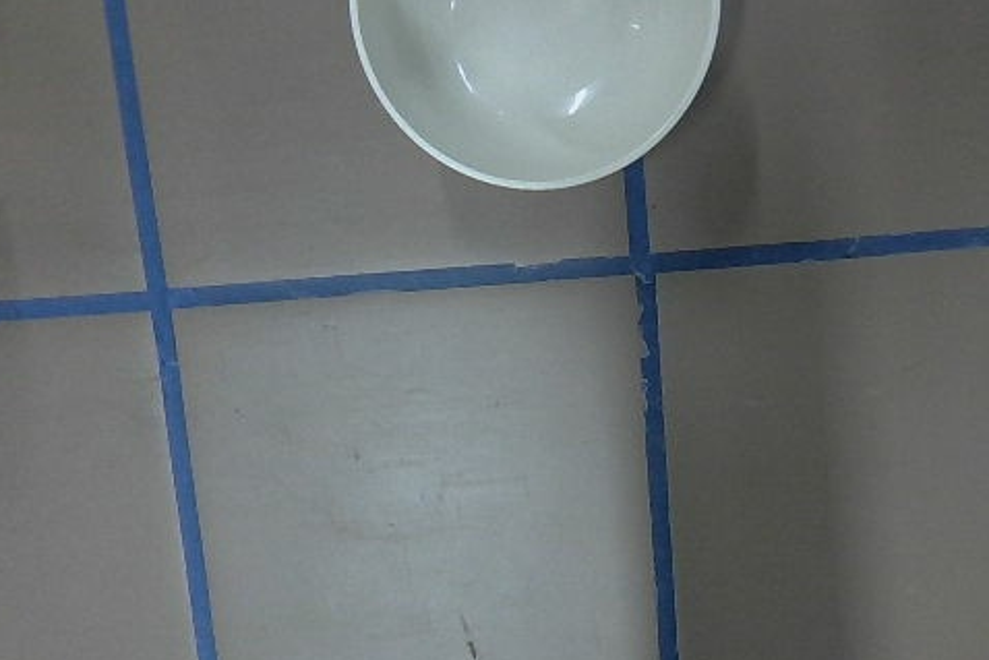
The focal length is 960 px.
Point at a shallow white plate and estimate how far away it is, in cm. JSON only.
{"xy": [538, 13], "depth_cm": 45.7}
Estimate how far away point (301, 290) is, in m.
0.473
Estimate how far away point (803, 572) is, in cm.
49.8
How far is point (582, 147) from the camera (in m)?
0.452
